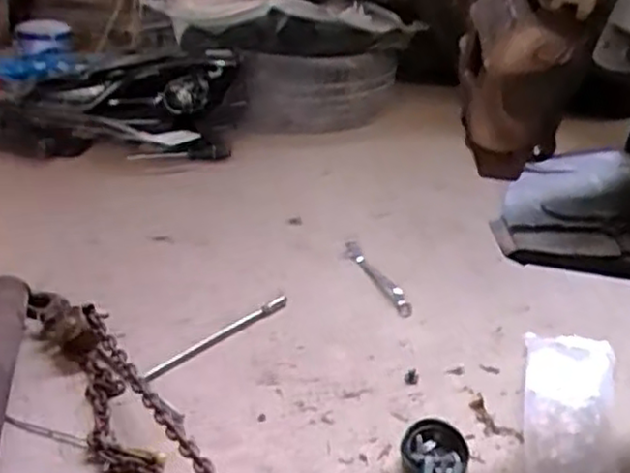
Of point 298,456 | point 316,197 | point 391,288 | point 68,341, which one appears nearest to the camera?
point 298,456

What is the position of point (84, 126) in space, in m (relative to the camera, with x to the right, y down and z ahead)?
(-0.520, -0.248, 1.600)

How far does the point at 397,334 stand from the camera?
1.12 metres

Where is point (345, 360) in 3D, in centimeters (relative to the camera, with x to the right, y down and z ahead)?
(4.5, 18.1, 105.1)

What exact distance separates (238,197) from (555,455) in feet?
2.59

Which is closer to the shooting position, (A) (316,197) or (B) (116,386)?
(B) (116,386)

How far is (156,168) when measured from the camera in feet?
5.37

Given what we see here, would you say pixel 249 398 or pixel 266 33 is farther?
pixel 266 33

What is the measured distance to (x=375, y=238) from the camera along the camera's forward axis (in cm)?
139.3

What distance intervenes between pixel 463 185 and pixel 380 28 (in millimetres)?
727

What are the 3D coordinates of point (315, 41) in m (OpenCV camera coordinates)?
(0.000, -0.560, 2.049)

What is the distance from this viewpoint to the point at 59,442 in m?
0.87

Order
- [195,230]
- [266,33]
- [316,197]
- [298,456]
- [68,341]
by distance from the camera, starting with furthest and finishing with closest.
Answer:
[266,33] > [316,197] > [195,230] > [68,341] > [298,456]

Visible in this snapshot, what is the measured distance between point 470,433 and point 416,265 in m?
0.45

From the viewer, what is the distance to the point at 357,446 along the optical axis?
0.90 metres

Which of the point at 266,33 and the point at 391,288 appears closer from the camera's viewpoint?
the point at 391,288

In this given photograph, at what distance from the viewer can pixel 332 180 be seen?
161.7cm

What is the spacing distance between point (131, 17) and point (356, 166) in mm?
834

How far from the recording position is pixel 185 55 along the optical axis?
1826 millimetres

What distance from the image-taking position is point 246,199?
1.43 meters

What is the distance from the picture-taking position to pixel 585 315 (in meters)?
1.20

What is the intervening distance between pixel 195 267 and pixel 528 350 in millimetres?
555

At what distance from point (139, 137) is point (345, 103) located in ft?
2.09
